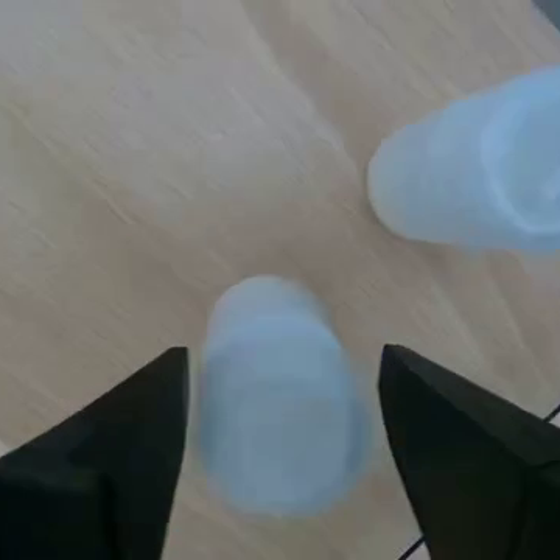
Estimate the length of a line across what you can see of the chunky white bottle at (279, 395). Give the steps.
Actual size: about 2.9 cm
Edge pixels: (199, 395), (358, 395)
Size in the image = 358 - 199 = 159 px
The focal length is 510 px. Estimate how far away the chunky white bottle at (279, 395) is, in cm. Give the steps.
Distance = focal length * actual size / size in the image = 510 * 2.9 / 159 = 9.3 cm
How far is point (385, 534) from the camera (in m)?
0.16
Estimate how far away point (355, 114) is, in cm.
14.2
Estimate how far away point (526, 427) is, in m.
0.07
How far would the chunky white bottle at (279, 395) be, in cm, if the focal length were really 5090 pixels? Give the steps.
Distance = focal length * actual size / size in the image = 5090 * 2.9 / 159 = 92.8 cm
